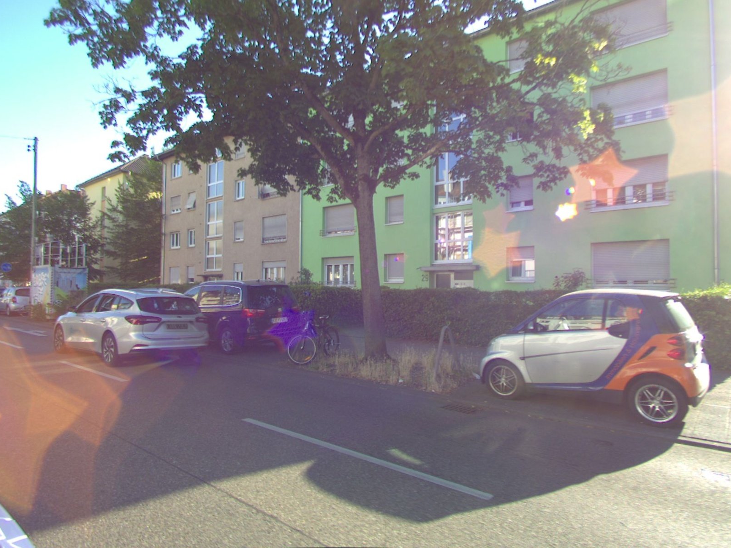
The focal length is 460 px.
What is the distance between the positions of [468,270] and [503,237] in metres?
2.01

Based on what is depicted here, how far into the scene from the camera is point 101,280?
42.6 m

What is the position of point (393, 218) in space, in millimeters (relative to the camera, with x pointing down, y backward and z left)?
(-2631, -22257, -1340)

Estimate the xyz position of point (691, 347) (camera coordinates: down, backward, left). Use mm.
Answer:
(804, -5337, -3663)

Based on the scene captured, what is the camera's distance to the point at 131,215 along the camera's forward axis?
35.0 m

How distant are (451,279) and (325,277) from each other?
749 cm

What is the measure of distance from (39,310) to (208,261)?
42.5 feet

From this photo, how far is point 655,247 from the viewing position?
614 inches

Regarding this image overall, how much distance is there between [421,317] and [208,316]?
6.12m

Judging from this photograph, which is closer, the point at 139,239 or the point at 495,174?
the point at 495,174

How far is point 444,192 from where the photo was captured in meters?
20.4

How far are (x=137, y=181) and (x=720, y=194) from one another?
142 feet

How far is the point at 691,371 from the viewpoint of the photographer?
5.31 metres

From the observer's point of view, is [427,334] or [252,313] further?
[427,334]

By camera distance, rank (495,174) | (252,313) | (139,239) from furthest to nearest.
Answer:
(139,239) > (495,174) > (252,313)

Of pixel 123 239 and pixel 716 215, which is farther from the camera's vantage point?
pixel 123 239

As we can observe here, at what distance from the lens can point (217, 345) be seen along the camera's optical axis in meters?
8.39

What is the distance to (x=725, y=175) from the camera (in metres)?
14.3

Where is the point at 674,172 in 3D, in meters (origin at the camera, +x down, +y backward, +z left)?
(-3.17, -15.13, -9.87)

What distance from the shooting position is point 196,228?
3315cm

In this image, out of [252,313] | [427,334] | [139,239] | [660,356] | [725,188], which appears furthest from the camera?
[139,239]

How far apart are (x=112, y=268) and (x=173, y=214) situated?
37.5ft

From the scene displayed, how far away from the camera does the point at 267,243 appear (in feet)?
92.4
